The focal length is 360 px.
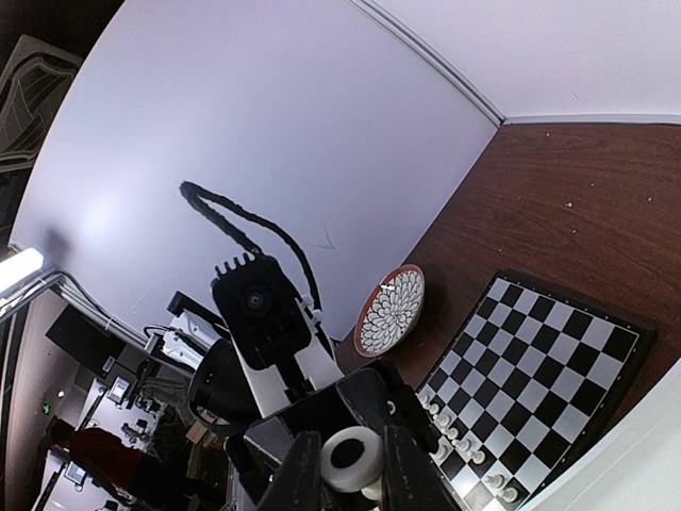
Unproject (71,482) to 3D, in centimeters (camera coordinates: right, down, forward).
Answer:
(-252.4, 211.5, 217.6)

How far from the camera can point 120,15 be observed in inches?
24.05

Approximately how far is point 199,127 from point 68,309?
0.67 metres

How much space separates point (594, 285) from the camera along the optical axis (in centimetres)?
36.7

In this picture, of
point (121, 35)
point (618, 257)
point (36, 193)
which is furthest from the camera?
point (36, 193)

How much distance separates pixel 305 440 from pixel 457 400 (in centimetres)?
41.8

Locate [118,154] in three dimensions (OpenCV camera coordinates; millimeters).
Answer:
(-531, -229, 708)

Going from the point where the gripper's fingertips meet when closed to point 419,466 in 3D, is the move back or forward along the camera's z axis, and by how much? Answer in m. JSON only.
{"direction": "back", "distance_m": 0.022}

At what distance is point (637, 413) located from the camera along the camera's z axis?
0.616 feet

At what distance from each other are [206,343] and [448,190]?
0.70 meters

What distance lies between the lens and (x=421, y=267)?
0.76 m

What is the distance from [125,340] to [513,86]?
3.715 feet

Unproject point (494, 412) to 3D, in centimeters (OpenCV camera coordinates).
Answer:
(17.7, 19.0, 37.7)

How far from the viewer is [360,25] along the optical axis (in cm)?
73.2

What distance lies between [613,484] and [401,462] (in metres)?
0.30

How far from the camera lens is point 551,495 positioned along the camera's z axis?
209mm

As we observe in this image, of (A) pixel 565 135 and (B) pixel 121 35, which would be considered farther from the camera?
(B) pixel 121 35

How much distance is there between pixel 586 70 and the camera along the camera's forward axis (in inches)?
17.53

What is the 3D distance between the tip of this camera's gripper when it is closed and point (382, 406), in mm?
47

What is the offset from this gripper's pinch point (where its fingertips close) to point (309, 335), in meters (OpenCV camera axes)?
(-0.020, -0.014, 0.081)

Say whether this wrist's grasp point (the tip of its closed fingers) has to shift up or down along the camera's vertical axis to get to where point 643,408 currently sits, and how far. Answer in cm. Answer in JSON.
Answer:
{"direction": "down", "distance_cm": 6.0}

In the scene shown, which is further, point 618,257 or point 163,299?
point 163,299

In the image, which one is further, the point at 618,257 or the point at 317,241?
the point at 317,241

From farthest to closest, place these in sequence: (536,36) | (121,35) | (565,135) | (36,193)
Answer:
(36,193) → (121,35) → (565,135) → (536,36)

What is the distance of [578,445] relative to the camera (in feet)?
0.87

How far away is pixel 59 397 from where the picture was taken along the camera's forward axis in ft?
10.80

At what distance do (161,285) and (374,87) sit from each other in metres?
0.70
